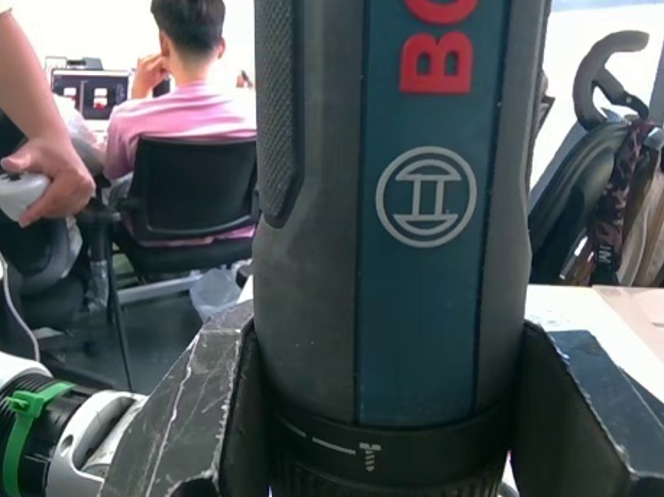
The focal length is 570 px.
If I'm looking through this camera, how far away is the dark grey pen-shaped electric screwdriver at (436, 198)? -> roughly 6.4 cm
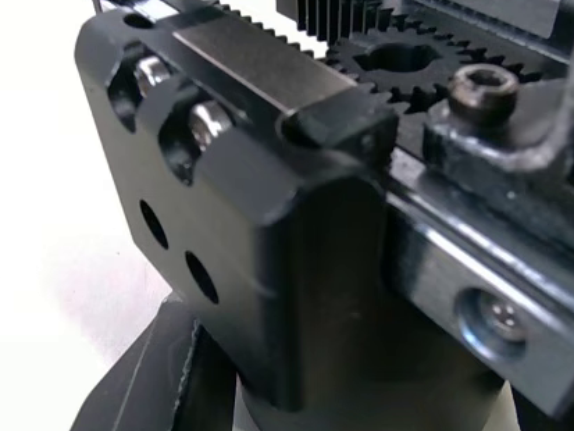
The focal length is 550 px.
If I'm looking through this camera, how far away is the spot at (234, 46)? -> roughly 6.3 cm
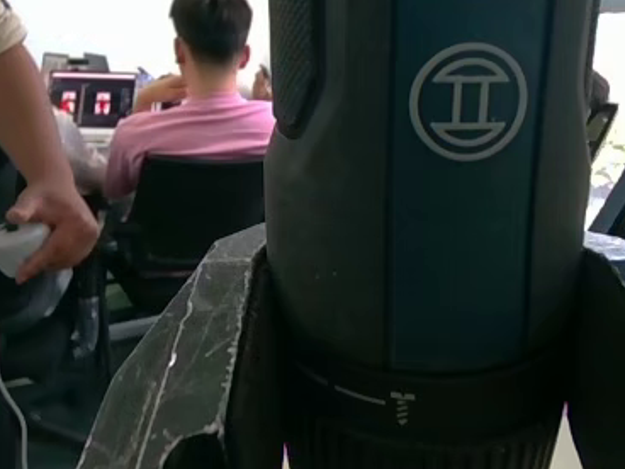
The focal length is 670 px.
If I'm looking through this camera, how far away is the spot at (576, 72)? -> roughly 6.2 cm
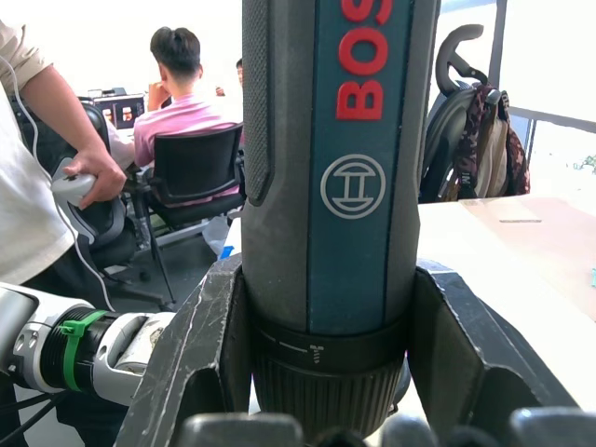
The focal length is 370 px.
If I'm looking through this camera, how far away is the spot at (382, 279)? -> roughly 7.0 cm
